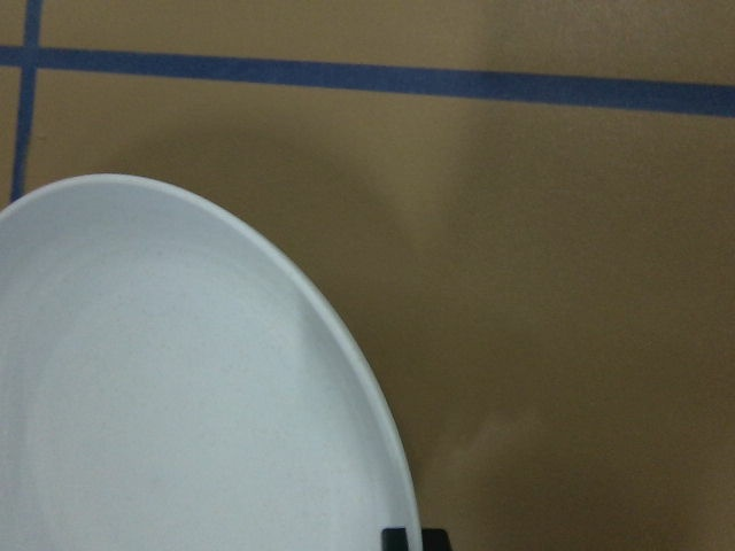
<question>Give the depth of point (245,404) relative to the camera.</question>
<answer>about 19.5 cm</answer>
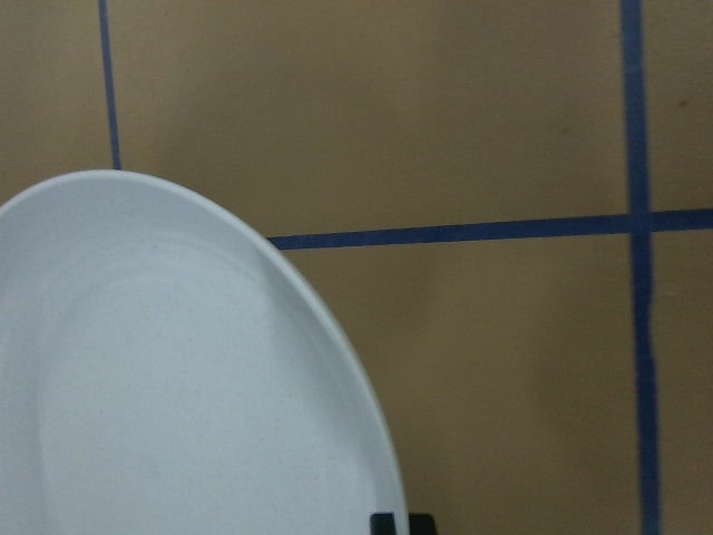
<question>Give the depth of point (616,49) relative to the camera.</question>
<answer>about 26.3 cm</answer>
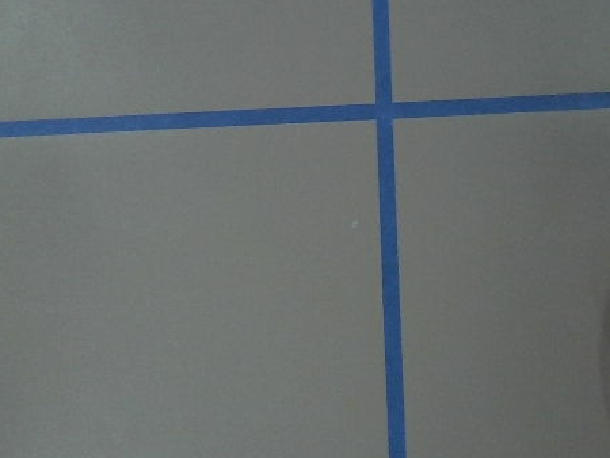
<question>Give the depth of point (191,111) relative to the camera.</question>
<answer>about 37.2 cm</answer>
